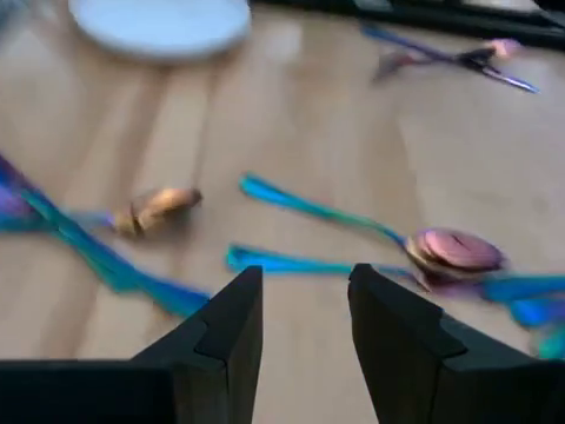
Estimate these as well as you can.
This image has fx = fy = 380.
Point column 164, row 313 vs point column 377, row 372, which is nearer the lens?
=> Point column 377, row 372.
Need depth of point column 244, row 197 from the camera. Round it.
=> ~30 cm.
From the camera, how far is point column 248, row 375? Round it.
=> ~8 cm.
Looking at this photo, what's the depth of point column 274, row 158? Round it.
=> ~33 cm.
